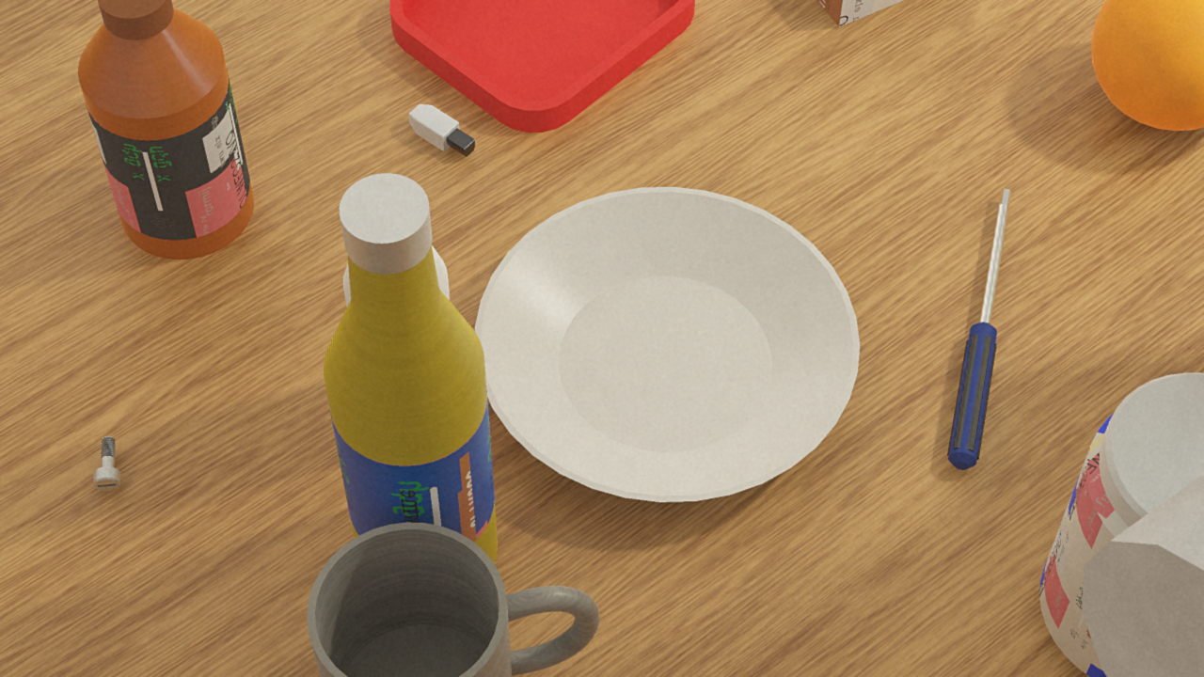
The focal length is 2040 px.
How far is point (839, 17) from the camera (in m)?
1.04
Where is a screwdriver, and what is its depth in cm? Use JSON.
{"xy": [978, 360], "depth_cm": 91.3}
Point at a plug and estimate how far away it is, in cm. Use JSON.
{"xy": [440, 130], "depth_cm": 99.0}
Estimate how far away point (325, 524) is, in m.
0.88
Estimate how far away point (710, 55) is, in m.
1.04
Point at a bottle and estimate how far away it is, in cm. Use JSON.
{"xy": [406, 376], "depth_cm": 72.6}
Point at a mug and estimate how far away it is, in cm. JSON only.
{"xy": [431, 610], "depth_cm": 83.4}
